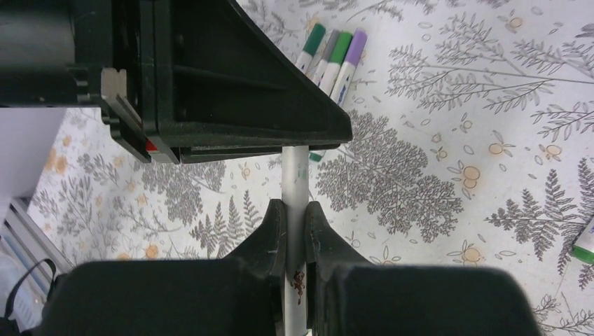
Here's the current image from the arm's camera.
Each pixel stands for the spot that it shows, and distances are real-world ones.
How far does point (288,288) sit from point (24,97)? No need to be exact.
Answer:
12 cm
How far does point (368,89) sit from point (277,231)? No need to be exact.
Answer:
20 cm
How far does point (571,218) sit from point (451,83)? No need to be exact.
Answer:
12 cm
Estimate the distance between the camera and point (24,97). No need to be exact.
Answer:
11 cm
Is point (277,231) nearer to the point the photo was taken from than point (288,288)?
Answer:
no
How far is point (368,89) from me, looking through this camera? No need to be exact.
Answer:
27 cm
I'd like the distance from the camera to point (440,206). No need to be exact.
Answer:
23 cm
